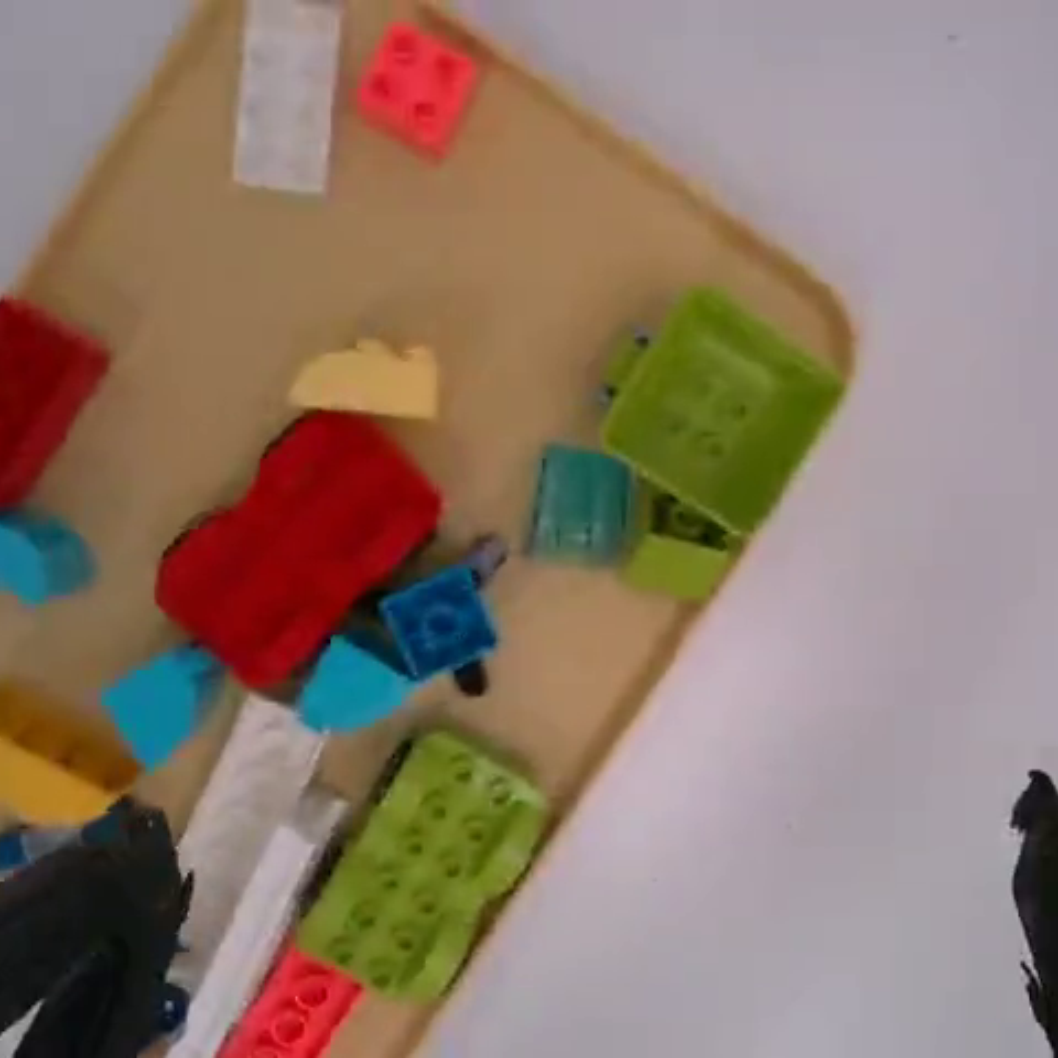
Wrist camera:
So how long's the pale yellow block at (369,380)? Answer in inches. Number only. 1.8
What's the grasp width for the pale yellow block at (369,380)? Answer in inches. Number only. 1.0
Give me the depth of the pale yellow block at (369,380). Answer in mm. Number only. 286
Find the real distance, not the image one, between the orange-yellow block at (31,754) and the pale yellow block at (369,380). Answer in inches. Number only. 6.6
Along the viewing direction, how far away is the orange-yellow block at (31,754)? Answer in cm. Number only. 28.3
